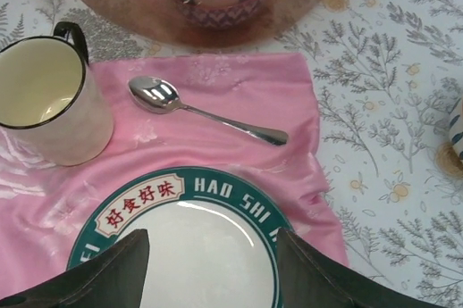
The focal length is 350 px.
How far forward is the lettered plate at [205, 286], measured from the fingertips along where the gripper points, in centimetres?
5.0

